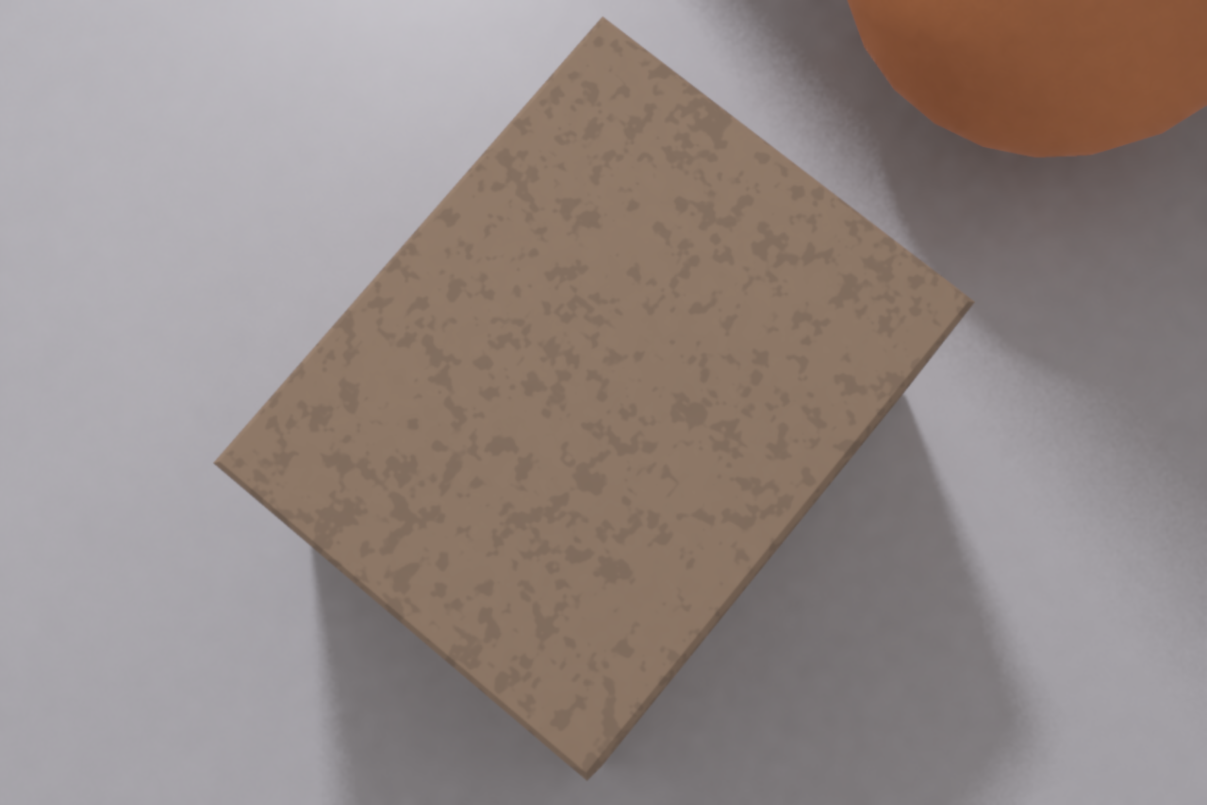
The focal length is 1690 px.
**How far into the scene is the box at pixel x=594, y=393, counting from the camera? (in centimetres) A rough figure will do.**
The box at pixel x=594, y=393 sits about 24 centimetres away.

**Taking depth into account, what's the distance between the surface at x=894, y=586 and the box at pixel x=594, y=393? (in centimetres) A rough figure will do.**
That's roughly 9 centimetres.

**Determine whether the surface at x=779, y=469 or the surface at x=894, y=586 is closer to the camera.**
The surface at x=779, y=469 is closest.

